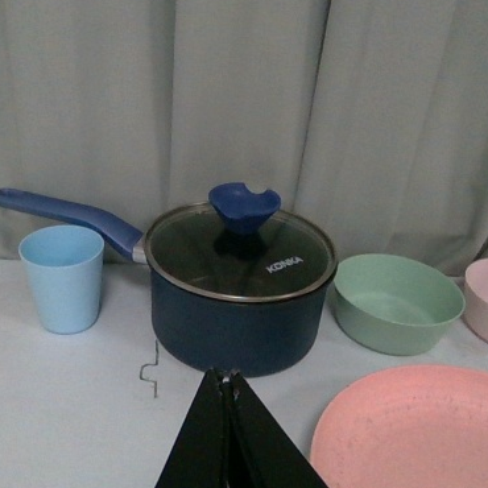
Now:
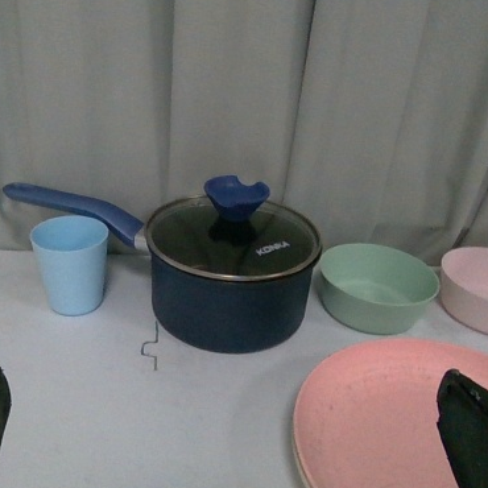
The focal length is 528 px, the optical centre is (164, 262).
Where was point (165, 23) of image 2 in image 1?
[166, 14]
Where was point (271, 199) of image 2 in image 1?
[281, 208]
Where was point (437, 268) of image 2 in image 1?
[459, 279]
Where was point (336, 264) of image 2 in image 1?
[351, 276]
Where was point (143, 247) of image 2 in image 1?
[141, 259]
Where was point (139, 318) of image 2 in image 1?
[137, 337]
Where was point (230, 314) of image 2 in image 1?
[237, 337]
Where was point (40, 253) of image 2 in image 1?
[30, 268]
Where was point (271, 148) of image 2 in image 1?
[281, 152]
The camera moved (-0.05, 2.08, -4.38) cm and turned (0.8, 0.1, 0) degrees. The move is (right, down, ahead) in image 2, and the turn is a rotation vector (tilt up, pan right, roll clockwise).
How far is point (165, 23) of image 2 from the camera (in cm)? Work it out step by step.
Match in image 1: (166, 14)
Lens distortion: small
Without the rotation = (166, 14) rotated by (-0.8, -0.1, 0) degrees = (165, 23)
Disparity in x = 165 - 165 = 0 px, too small to triangulate
Depth by eye ≈ 48.7 cm
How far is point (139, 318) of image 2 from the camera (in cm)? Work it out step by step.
Match in image 1: (137, 337)
Lens distortion: small
Without the rotation = (137, 337) rotated by (-0.8, -0.1, 0) degrees = (136, 345)
Disparity in y = 345 - 318 = 27 px
Pixels from centre = 345 - 262 = 83 px
Depth = (focal length * move down - pixels from centre * move ahead) / disparity = (528 * 2.08 - 83 * (-4.38)) / 27 = (1098.24 - (-363.54)) / 27 = 1461.78 / 27 = 54.1 cm
